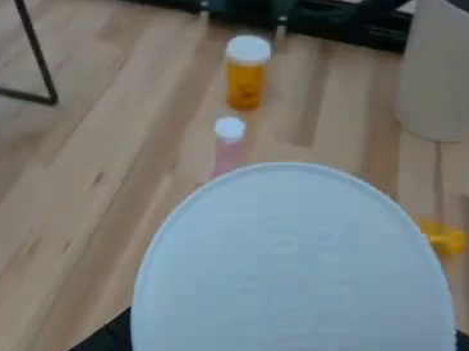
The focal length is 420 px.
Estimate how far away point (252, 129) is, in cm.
44.7
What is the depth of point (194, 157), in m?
0.42
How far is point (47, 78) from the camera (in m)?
0.43
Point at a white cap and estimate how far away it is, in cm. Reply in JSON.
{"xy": [248, 51], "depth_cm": 42.0}
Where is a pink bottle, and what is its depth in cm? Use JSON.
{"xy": [229, 128], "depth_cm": 35.6}
